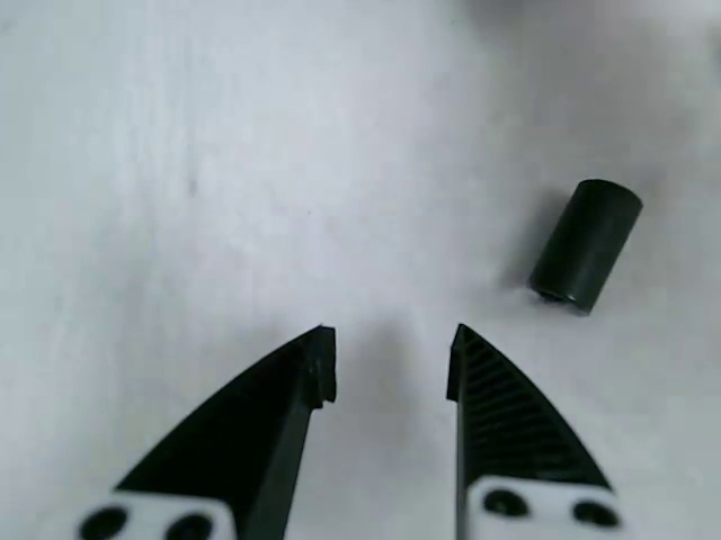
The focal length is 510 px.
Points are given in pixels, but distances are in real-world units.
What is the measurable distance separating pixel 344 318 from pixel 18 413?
0.394 ft

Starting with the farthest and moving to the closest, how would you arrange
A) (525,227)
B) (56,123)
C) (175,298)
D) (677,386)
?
(56,123) > (175,298) > (525,227) > (677,386)

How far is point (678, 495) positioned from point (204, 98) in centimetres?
19.7

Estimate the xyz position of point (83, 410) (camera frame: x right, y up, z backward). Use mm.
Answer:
(-93, -47, -171)

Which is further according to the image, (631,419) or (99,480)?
(99,480)

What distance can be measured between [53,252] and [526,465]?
18.3cm

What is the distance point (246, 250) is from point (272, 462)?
0.099 meters

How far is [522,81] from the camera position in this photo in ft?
0.546

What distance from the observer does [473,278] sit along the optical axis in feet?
0.502

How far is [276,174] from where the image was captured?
0.178 metres

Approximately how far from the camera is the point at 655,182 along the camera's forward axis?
148 millimetres

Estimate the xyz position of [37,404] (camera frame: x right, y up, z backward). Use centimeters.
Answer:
(-11.1, -4.7, -17.6)

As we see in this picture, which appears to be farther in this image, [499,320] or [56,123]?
[56,123]

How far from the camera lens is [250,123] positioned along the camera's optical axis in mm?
187

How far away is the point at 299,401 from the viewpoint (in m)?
0.107

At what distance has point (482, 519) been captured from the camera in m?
0.071

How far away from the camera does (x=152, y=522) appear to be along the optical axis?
70mm

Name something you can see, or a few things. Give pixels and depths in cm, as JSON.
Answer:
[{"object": "loose sleeve", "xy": [585, 261], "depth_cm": 13.3}]
